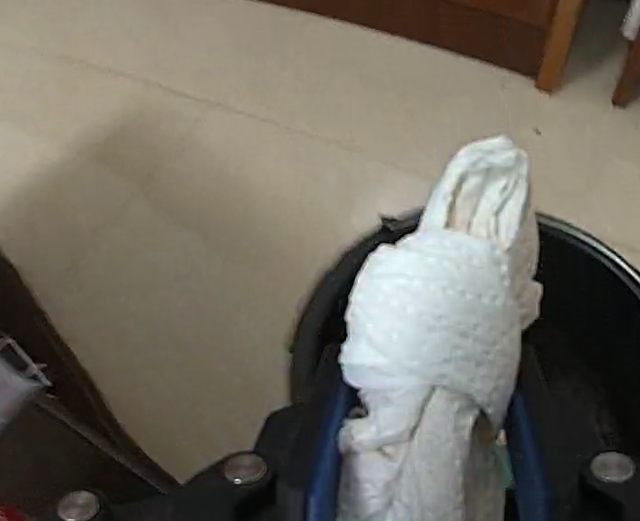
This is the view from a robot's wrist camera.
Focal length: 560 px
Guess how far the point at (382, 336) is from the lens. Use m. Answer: In camera coordinates, the point at (382, 336) has a depth of 0.100 meters.
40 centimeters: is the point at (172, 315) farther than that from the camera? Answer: yep
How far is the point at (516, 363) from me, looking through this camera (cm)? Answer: The point at (516, 363) lies at roughly 9.9 centimeters from the camera.
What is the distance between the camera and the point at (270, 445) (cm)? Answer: The distance between the lens and the point at (270, 445) is 9.2 centimeters.
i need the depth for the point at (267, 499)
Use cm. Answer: The point at (267, 499) is at a depth of 8.0 centimeters.
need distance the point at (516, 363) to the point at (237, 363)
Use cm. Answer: The distance from the point at (516, 363) to the point at (237, 363) is 49.9 centimeters.
